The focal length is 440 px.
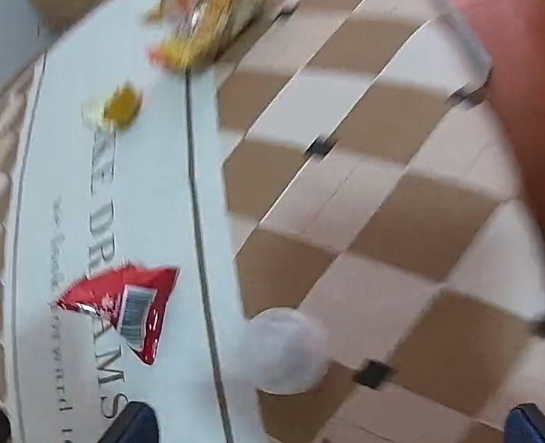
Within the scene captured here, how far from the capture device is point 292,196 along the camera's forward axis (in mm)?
232

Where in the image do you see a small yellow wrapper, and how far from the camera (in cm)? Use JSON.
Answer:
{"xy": [116, 107], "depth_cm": 31.0}

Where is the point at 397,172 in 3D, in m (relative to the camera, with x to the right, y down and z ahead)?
(0.060, -0.025, 0.208)

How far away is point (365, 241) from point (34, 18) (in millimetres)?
1216

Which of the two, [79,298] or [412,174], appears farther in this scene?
[79,298]

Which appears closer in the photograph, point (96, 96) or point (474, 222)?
point (474, 222)

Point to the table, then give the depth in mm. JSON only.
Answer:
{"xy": [405, 201], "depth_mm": 201}

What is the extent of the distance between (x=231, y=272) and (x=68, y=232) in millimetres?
172

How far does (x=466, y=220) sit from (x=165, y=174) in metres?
0.191

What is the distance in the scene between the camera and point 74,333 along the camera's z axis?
0.289 m

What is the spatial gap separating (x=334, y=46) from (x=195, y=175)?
4.62 inches

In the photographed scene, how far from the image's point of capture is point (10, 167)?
1.413 feet

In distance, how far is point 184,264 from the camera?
0.254 metres

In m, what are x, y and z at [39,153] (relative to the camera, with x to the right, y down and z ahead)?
(-0.239, -0.075, 0.399)

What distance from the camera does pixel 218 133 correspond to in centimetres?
27.5

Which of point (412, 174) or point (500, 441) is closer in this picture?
point (500, 441)

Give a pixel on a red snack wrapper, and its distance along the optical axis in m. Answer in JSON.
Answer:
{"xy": [126, 310], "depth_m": 0.242}

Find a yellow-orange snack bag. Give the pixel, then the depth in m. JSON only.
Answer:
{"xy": [214, 10], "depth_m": 0.295}

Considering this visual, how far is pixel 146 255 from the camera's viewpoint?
0.894 feet

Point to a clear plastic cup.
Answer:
[285,350]

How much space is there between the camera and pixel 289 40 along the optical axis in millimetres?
274

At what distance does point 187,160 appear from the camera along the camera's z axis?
0.920 feet
